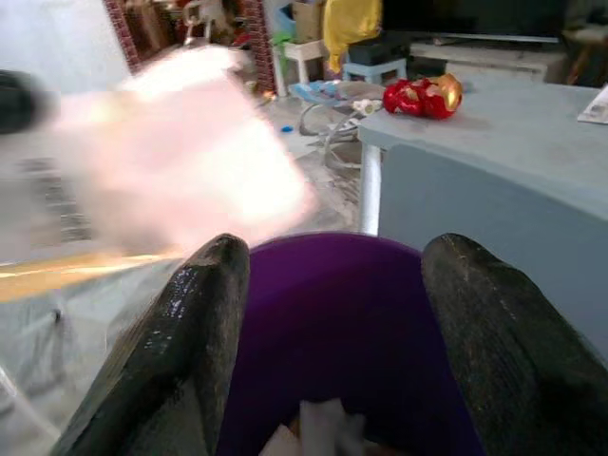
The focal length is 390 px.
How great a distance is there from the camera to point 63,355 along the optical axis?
1.112 metres

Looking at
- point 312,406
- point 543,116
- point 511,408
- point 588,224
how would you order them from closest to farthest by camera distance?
point 511,408, point 588,224, point 312,406, point 543,116

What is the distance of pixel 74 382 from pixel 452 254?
47.92 inches

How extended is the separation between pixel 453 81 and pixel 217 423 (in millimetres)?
982

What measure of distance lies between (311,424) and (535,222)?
35.2 cm

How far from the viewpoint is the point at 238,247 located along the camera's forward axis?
97 millimetres

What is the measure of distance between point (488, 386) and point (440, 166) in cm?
38.2

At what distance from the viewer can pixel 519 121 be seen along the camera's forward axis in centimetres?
89.7

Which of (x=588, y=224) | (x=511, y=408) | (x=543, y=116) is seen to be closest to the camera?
(x=511, y=408)

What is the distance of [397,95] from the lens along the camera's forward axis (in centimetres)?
97.8

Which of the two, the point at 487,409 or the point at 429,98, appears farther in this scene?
the point at 429,98

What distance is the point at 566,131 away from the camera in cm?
83.9

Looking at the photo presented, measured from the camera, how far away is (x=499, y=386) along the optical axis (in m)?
0.065

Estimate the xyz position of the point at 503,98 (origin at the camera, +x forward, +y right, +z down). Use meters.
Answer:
(1.011, 0.531, -0.325)

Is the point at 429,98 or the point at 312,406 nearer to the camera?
the point at 312,406

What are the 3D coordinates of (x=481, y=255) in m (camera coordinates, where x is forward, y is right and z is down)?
(0.083, 0.039, 0.007)

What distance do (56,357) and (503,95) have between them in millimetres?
1445

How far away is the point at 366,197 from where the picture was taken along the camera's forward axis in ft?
3.617

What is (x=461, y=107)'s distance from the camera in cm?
99.2

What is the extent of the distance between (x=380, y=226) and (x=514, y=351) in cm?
47.8

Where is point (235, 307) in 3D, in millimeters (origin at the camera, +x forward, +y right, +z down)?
(80, -14, 18)

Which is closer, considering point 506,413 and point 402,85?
point 506,413

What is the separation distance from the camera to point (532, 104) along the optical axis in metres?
0.961
